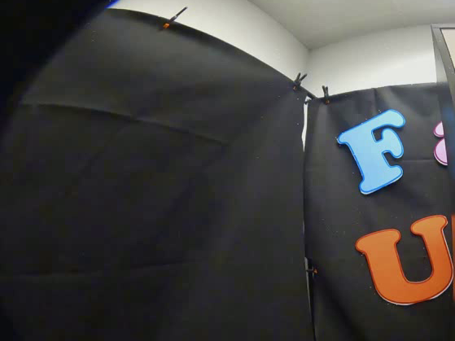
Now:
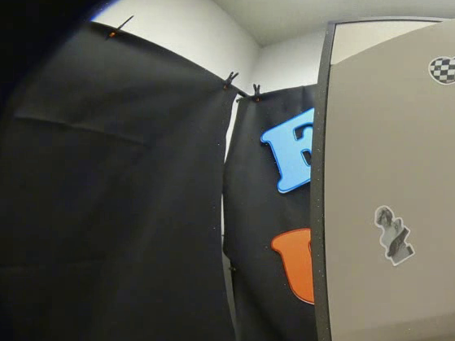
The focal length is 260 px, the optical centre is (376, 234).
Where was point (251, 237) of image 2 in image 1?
[333, 238]
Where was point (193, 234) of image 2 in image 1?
[275, 236]
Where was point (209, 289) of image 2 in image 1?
[291, 292]
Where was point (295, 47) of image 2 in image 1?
[350, 50]
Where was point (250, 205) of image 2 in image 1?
[330, 206]
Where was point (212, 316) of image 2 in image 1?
[292, 320]
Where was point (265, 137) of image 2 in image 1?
[342, 138]
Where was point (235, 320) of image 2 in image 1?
[313, 323]
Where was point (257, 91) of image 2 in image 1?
[326, 93]
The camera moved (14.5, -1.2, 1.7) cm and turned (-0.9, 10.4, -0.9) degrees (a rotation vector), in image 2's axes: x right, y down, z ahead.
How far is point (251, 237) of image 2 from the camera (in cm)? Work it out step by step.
In image 1: (333, 238)
Lens distortion: too large to triangulate
Depth by eye: about 91.9 cm
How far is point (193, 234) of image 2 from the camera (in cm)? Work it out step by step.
In image 1: (275, 236)
Lens distortion: too large to triangulate
Depth by eye: about 71.5 cm
